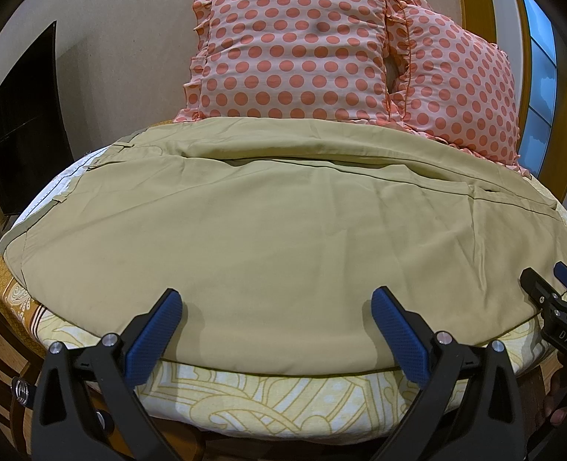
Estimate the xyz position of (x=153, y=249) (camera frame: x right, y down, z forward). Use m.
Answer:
(-0.089, 0.013, 0.137)

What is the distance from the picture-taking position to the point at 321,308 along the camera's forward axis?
0.113 metres

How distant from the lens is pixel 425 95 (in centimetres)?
37.5

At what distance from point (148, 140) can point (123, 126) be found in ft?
1.403

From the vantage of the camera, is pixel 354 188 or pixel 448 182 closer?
pixel 354 188

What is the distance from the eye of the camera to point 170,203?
0.169 metres

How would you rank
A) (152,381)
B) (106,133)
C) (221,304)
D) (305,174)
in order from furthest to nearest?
(106,133) > (305,174) > (221,304) > (152,381)

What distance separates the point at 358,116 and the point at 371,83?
89mm

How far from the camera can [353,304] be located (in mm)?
114

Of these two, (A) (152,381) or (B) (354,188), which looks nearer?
(A) (152,381)

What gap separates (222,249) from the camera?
0.468 ft

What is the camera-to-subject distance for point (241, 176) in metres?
0.207

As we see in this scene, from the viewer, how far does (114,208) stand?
0.565 feet

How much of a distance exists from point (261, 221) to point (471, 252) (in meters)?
0.171

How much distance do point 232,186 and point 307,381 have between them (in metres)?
0.159

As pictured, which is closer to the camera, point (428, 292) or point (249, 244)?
point (428, 292)

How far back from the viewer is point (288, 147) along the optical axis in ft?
0.796

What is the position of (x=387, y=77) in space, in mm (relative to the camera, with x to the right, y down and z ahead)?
(271, -393, 444)

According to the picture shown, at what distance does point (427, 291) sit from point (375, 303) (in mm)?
43

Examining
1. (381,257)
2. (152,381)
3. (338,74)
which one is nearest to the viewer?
(152,381)

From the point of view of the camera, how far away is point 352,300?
116 millimetres

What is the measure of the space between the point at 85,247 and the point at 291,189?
183mm

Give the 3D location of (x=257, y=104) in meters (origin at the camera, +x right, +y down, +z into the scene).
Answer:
(-0.051, -0.255, 0.409)
